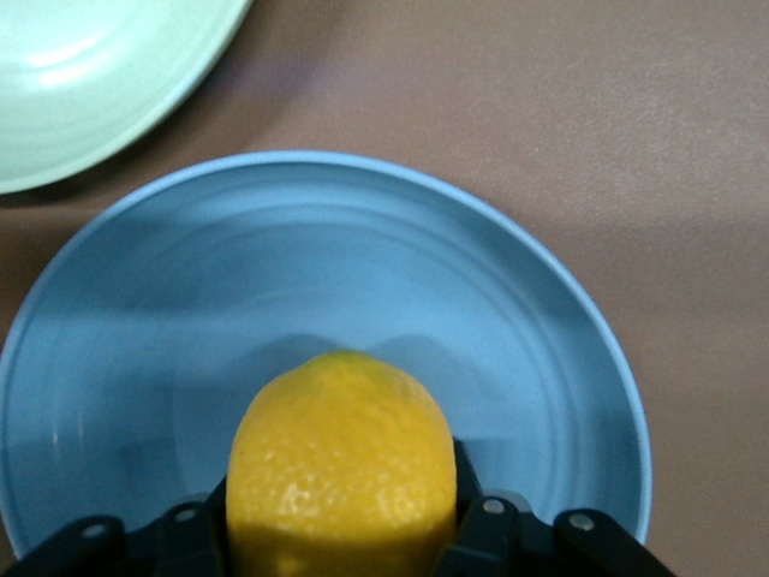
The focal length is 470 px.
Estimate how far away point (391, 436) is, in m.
0.108
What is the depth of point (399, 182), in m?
0.134
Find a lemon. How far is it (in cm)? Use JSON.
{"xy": [343, 471], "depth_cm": 10.2}
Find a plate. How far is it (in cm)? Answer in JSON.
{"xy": [238, 267], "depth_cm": 14.7}
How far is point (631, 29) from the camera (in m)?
0.129
